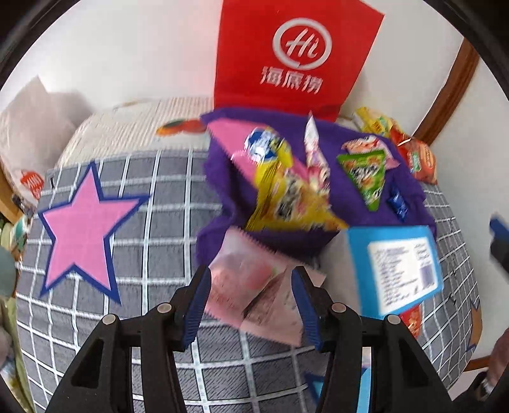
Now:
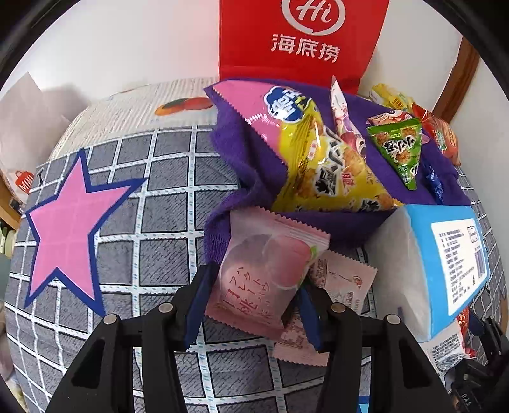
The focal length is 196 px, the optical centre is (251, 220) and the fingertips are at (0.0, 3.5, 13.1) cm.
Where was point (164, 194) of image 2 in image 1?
[166, 208]
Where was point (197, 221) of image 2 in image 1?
[191, 231]
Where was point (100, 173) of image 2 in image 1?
[111, 186]
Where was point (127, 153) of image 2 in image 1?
[134, 171]
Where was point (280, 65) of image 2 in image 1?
[267, 95]
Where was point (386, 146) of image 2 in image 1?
[353, 172]
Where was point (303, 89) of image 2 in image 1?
[283, 122]
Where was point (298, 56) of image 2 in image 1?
[284, 88]
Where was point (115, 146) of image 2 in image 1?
[123, 163]
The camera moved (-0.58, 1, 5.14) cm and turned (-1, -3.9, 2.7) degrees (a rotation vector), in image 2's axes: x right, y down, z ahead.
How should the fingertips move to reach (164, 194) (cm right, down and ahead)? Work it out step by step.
In image 1: (166, 208)
Lens distortion: small
Without the rotation = (166, 208) rotated by (1, 3.9, -2.7) degrees = (181, 209)
Disparity in x = 181 - 164 = 17 px
Pixels from centre = 181 - 251 = -70 px
Depth = (focal length * move right - pixels from centre * move ahead) / disparity = (196 * (-0.58) - (-70) * 5.14) / 17 = (-113.68 - (-359.8)) / 17 = 246.12 / 17 = 14.5 cm
Right of the camera ~ -7.0 cm
Down from the camera ~ -2.1 cm
Offset = (right, down, depth) - fingertips = (-7.0, -2.1, 14.5) - (0.0, 3.5, 13.1) = (-7.0, -5.6, 1.4) cm
If I closed now, would that point be between the fingertips? no
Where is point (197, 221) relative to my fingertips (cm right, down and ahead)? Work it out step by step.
In image 1: (191, 231)
Lens distortion: too large to triangulate
Depth by eye ~ 13.7 cm
Right of the camera = (x - centre x) * depth / focal length = (197 - 251) * 13.7 / 196 = -3.8 cm
Down from the camera = (y - centre y) * depth / focal length = (221 - 220) * 13.7 / 196 = 0.1 cm
Offset = (right, down, depth) - fingertips = (-3.8, 0.1, 13.7) - (0.0, 3.5, 13.1) = (-3.8, -3.4, 0.6) cm
If I closed now, would that point be between the fingertips? no
